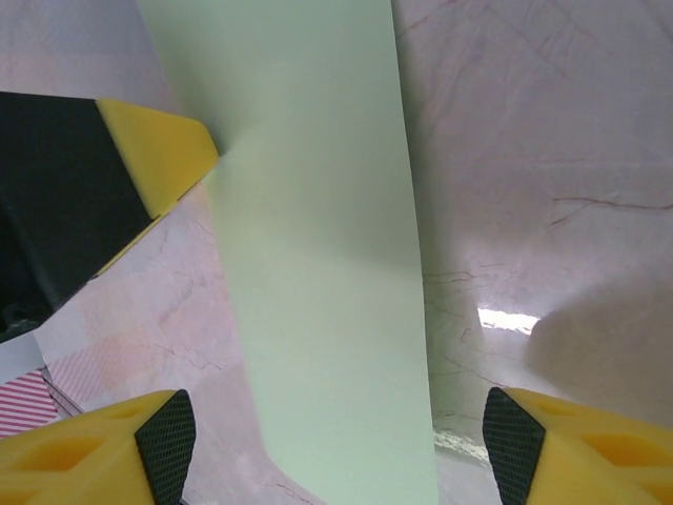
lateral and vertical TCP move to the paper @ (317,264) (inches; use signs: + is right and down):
[-0.3, -0.3]
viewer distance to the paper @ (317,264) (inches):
5.4
